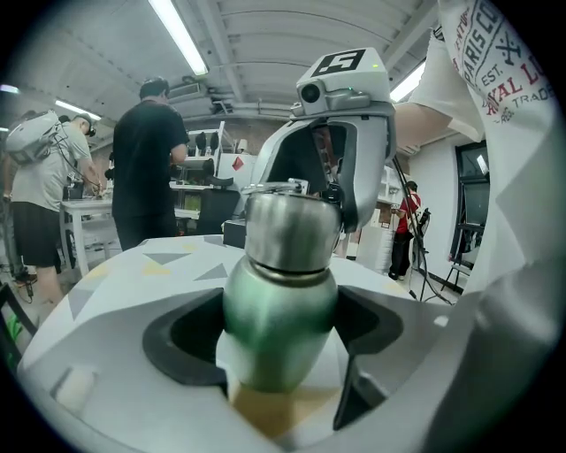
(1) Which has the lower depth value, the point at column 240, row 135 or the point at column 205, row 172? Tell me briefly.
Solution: The nearer one is the point at column 205, row 172.
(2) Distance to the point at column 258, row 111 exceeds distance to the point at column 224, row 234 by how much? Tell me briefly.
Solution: Around 1.56 meters deeper.
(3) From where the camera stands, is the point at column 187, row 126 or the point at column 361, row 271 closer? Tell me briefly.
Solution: The point at column 361, row 271 is closer to the camera.
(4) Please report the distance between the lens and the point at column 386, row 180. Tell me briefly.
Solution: Looks like 2.15 meters.
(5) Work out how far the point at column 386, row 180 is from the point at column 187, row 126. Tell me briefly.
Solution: It comes to 4.27 meters.
